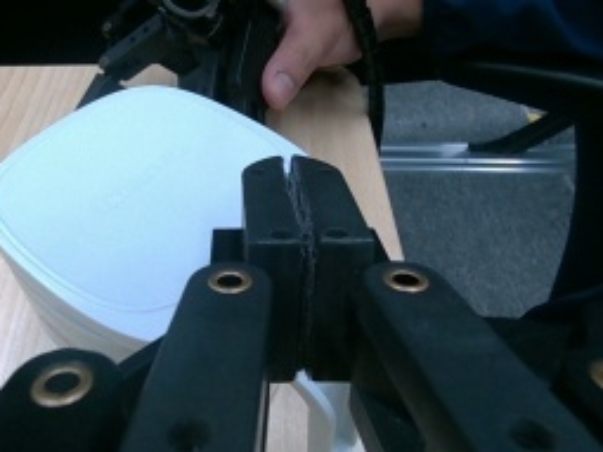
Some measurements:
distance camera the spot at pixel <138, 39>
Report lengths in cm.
27.1

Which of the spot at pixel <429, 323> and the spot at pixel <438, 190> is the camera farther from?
spot at pixel <438, 190>

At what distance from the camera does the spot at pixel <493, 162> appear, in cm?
133.3

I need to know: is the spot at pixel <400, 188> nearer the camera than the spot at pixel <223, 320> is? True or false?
False

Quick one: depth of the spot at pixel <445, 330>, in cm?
6.7

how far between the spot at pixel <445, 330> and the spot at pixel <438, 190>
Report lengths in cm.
125.4

